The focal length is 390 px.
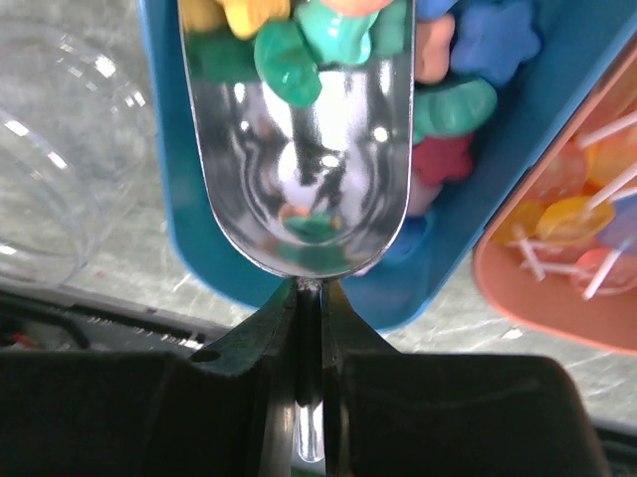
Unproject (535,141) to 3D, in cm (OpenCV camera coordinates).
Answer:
(5.1, -2.3, 9.4)

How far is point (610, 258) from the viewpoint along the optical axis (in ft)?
0.46

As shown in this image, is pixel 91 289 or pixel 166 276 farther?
pixel 91 289

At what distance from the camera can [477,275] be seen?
130 mm

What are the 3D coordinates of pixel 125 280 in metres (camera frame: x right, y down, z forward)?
(-0.138, 0.031, 0.269)

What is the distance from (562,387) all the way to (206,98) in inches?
4.06

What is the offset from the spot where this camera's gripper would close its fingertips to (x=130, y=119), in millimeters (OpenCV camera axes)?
(-79, -69, 19)

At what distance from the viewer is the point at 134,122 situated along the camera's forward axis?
169mm

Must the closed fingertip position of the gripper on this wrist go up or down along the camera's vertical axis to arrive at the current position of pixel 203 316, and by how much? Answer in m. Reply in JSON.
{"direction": "down", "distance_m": 0.040}

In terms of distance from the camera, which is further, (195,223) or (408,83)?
(195,223)

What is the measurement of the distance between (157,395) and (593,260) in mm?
157

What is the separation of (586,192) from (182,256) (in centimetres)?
14.4

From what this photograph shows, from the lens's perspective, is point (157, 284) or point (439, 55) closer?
point (439, 55)

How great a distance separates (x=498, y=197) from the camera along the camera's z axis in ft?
0.35

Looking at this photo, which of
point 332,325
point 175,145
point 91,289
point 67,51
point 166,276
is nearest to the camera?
point 332,325

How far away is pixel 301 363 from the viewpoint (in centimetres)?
9.9

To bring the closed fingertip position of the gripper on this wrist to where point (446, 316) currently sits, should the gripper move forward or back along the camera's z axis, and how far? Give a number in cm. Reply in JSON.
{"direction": "forward", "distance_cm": 7.3}

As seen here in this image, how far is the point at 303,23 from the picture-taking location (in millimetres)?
99

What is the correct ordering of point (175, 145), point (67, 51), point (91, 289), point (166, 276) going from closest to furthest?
point (175, 145), point (67, 51), point (166, 276), point (91, 289)

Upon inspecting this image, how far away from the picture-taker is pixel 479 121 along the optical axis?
113 mm

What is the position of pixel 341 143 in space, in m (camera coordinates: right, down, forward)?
(0.005, -0.027, 0.115)

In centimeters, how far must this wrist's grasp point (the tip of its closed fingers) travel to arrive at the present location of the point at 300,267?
2.8

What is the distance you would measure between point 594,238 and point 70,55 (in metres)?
0.21

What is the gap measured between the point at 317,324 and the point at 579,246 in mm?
102

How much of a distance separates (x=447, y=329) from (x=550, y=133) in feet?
0.53

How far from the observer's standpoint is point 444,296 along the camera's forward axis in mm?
210

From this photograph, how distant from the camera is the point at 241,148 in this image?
0.375 ft
